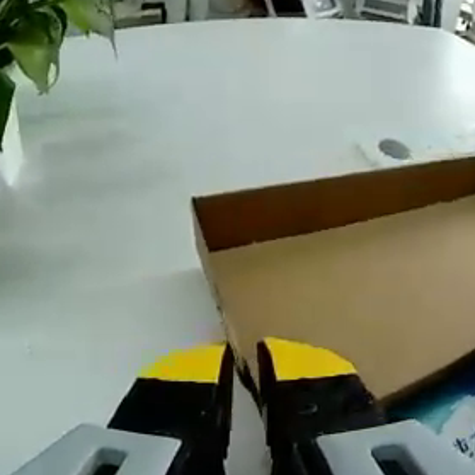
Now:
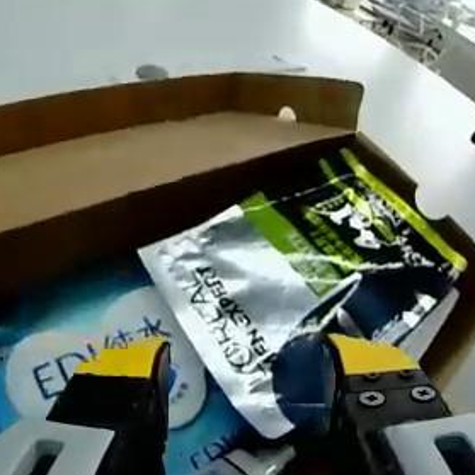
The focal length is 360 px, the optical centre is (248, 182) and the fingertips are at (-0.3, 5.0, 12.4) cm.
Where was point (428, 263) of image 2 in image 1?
out of view
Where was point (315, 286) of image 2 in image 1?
out of view
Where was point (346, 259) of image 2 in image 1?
out of view
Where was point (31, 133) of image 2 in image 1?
[309, 217]
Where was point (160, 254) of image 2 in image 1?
out of view
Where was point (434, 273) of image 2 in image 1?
out of view
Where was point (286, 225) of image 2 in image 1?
out of view
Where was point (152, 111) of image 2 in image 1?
[421, 197]
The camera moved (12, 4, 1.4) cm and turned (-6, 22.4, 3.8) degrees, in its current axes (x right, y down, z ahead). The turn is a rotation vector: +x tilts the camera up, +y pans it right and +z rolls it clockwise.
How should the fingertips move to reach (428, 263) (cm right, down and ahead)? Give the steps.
Match in image 1: out of view, so can't triangulate
Depth: about 19.0 cm
Right of the camera: about 10.6 cm
Down from the camera: about 4.8 cm
From the fingertips = (right, down, depth) - fingertips = (10.6, 4.8, 19.0) - (-0.3, 5.0, 12.4) = (10.9, -0.2, 6.6) cm
Between the fingers? no
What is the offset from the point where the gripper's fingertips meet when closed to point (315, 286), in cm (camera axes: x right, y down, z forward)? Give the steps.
Match in image 1: out of view, so can't triangulate
Depth: about 17.3 cm
Right of the camera: about 3.4 cm
Down from the camera: about 5.2 cm
From the fingertips = (right, down, depth) - fingertips = (3.4, 5.2, 17.3) - (-0.3, 5.0, 12.4) = (3.7, 0.2, 4.9) cm
Between the fingers? no
